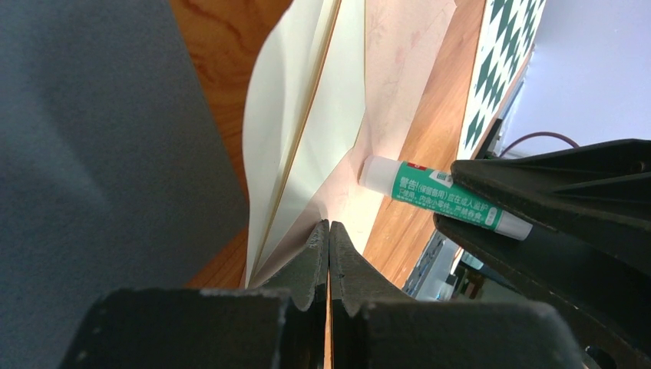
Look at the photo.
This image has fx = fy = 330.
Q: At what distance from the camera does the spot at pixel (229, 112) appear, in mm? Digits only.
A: 84
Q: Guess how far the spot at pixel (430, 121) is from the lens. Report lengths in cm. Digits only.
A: 23.5
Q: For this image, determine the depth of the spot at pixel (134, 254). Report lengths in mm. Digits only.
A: 76
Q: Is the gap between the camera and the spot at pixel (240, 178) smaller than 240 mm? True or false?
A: True
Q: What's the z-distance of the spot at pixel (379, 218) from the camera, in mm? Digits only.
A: 222
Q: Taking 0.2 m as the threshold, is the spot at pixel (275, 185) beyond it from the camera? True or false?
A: False
